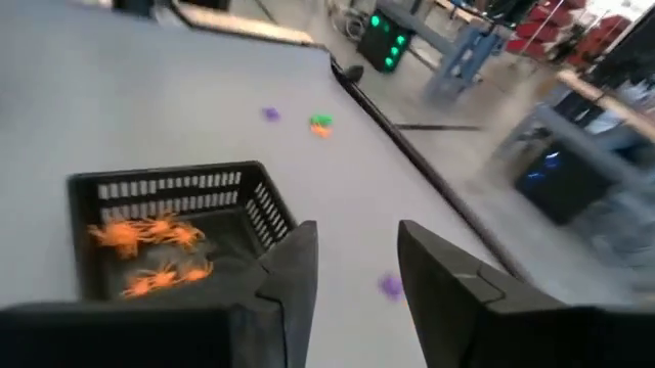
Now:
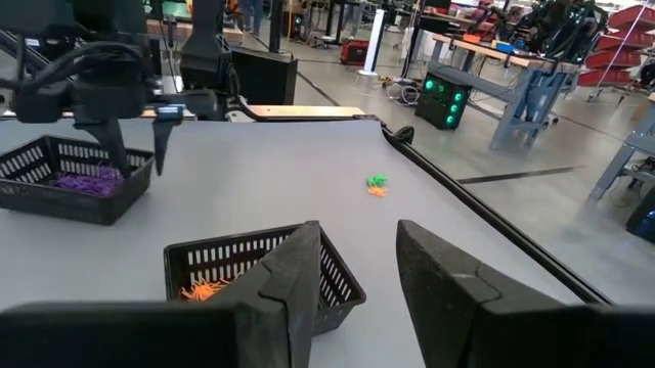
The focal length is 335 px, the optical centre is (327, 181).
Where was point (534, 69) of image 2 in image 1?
[475, 26]
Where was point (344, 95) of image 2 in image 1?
[285, 14]
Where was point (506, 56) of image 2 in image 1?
[453, 7]
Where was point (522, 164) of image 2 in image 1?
[445, 117]
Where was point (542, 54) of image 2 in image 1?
[485, 13]
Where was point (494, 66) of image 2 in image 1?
[440, 15]
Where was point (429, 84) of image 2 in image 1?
[375, 20]
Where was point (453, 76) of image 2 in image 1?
[400, 17]
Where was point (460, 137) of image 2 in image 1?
[394, 81]
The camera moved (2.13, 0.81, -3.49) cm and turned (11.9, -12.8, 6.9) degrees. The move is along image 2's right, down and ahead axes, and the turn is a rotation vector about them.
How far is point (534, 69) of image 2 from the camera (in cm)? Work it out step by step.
Same point in image 1: (475, 26)
Lens distortion: small
With the camera's turn undone = (475, 26) rotated by (-11.9, 12.8, -6.9) degrees = (541, 69)
Parallax in x = 541 - 534 = 7 px, too small to triangulate
Estimated depth ≈ 287.8 cm
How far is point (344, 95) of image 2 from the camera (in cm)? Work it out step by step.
Same point in image 1: (285, 14)
Lens distortion: small
With the camera's turn undone = (285, 14) rotated by (-11.9, 12.8, -6.9) degrees = (346, 96)
Parallax in x = 346 - 344 = 2 px, too small to triangulate
Estimated depth ≈ 383.7 cm
